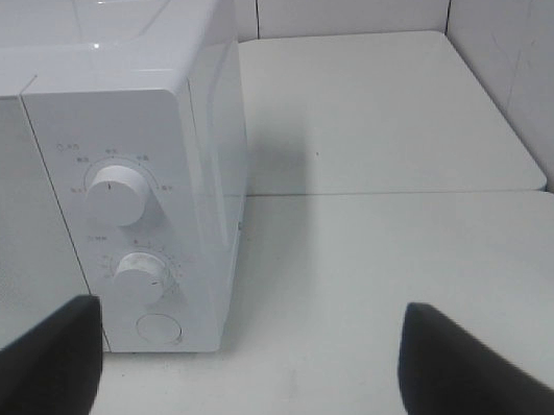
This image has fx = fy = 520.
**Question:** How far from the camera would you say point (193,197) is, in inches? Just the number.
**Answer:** 13.2

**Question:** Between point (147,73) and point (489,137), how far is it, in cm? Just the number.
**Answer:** 52.8

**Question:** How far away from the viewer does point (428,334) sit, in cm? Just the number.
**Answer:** 10.9

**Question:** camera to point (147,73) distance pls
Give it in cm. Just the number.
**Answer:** 30.9

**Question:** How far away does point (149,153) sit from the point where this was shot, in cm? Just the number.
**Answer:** 31.5

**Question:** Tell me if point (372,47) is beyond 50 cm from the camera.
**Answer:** Yes

